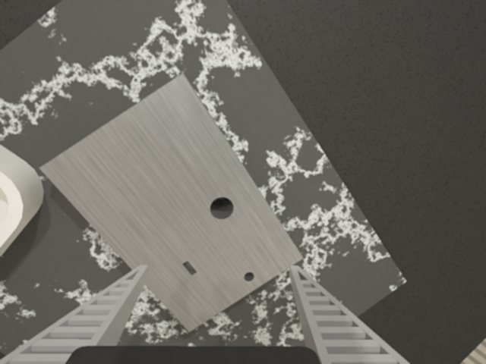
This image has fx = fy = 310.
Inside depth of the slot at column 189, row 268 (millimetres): 8
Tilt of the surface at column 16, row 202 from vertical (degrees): 90
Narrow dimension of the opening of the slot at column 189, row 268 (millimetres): 5
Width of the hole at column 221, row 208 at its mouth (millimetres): 17
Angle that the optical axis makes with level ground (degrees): 71
